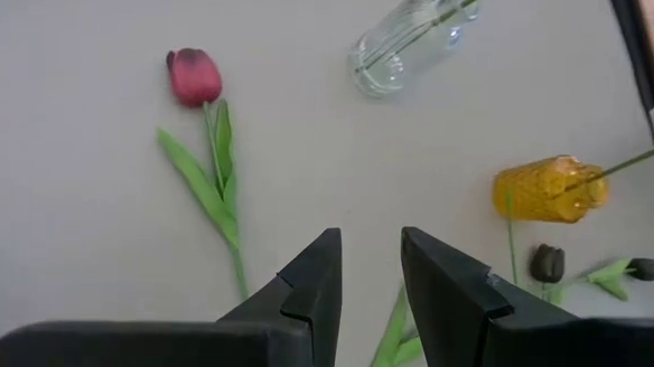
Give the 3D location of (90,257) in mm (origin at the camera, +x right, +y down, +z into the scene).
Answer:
(-163, 51, 251)

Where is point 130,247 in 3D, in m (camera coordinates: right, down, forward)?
(-0.141, 0.046, 0.262)

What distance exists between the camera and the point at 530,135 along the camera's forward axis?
455mm

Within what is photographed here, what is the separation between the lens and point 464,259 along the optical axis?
79mm

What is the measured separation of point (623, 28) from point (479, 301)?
71.4 centimetres

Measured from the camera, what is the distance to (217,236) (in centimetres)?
28.8

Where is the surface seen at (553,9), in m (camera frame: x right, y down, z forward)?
(0.318, -0.244, 0.497)

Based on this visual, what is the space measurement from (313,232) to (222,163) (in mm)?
98

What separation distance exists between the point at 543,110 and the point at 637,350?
51.9cm

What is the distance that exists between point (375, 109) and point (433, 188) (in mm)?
106

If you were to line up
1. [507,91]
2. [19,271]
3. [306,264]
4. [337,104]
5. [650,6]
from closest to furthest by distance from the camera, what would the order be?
[306,264]
[19,271]
[337,104]
[507,91]
[650,6]

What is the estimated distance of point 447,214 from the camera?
0.390 metres

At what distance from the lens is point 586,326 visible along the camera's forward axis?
0.038m

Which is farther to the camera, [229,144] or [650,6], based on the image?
[650,6]

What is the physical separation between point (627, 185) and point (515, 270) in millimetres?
276

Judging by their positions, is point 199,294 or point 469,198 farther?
point 469,198

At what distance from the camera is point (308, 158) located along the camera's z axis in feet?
1.085

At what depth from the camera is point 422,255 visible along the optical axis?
3.23 inches

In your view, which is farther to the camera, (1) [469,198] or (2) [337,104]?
(1) [469,198]

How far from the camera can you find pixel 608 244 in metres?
0.502

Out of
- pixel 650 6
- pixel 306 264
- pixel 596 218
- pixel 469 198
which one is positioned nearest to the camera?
pixel 306 264

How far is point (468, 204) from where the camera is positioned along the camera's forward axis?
15.90 inches

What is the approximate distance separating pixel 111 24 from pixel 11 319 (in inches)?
8.39
